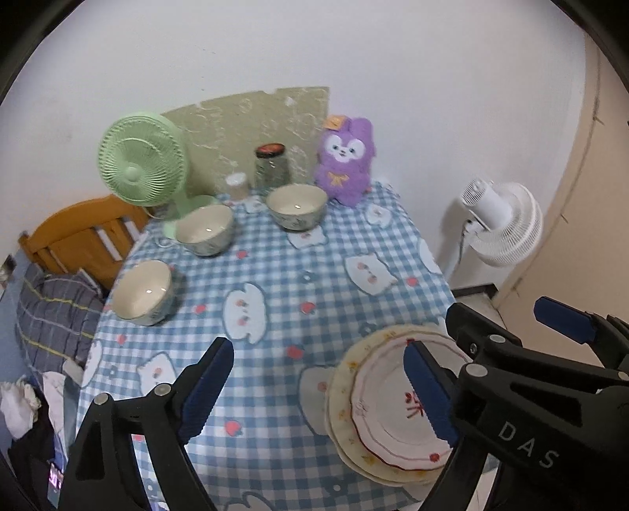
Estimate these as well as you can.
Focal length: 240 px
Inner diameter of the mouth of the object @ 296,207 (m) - 0.113 m
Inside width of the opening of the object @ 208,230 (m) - 0.114 m
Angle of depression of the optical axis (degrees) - 44 deg
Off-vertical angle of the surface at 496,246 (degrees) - 28 deg
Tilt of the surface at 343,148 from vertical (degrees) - 37 deg
